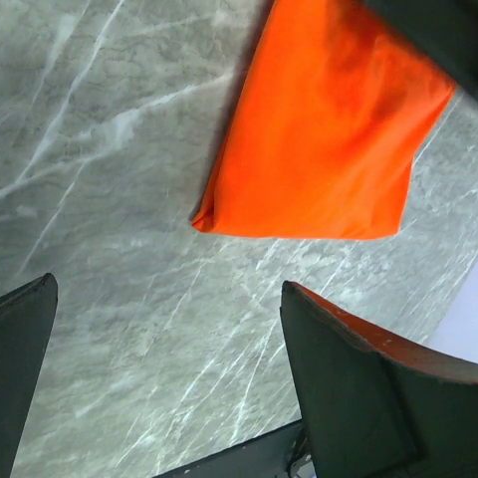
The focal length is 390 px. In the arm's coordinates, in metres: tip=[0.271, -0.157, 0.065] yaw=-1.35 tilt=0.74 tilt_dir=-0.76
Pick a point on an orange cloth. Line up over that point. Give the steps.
Orange cloth: at (340, 104)
Where the gripper would land: (100, 233)
Gap right in the picture ≈ 0.138 m
Gap up in the picture ≈ 0.052 m
Picture right, in the arm's axes = (cos(yaw), sin(yaw)) = (cos(-1.35), sin(-1.35)) = (0.219, -0.976)
Picture up, in the arm's axes = (-sin(yaw), cos(yaw)) = (0.976, 0.219)
Move = gap right × picture right + gap up × picture up = 0.138 × (0.219, -0.976) + 0.052 × (0.976, 0.219) = (0.081, -0.123) m
Goal = tip + move = (0.271, -0.157) + (0.081, -0.123) = (0.352, -0.280) m
Distance to move = √(0.081² + (-0.123)²) = 0.147 m
Lined up before moving (within 0.02 m)? 0.147 ≥ 0.02, so no
